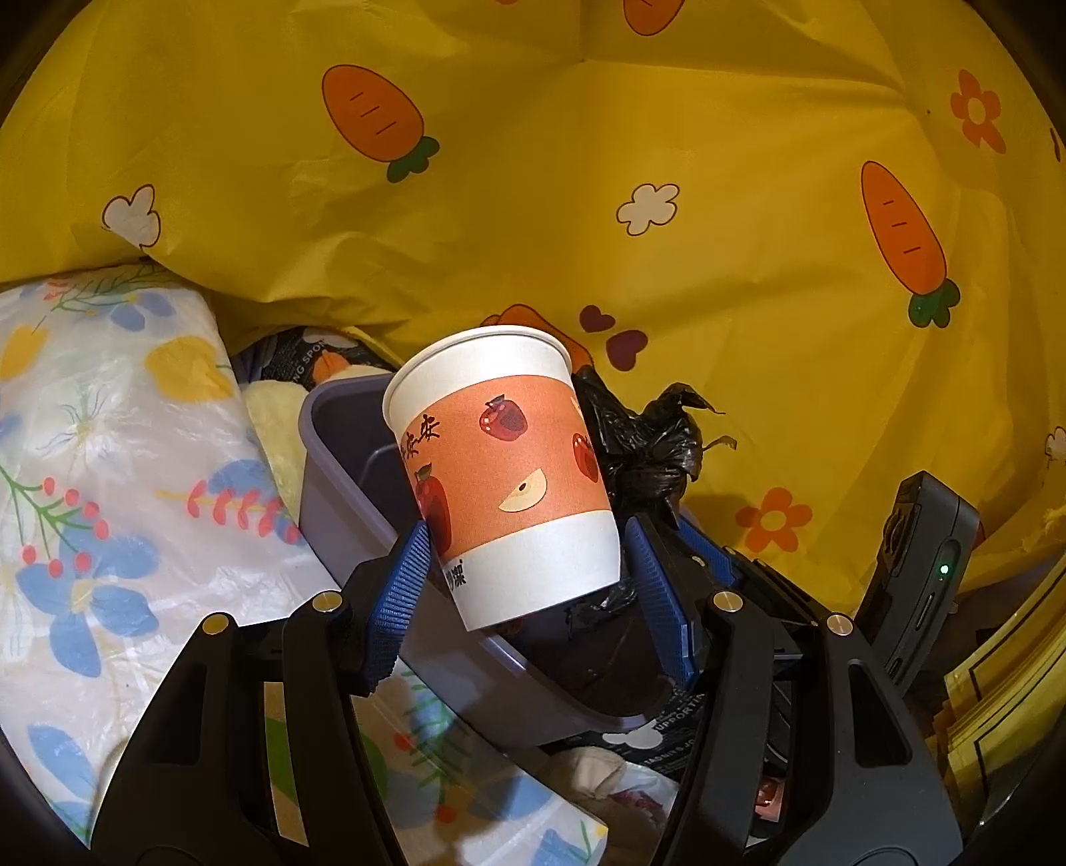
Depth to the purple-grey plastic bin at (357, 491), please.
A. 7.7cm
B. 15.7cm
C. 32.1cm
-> B.
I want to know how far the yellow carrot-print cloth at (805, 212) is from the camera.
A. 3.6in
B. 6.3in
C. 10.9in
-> C.
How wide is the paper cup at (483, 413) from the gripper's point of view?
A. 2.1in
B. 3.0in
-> A.
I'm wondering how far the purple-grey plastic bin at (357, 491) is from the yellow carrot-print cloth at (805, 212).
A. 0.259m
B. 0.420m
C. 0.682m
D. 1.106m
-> B.
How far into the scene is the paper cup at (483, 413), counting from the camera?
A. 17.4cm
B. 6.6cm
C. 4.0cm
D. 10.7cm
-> D.
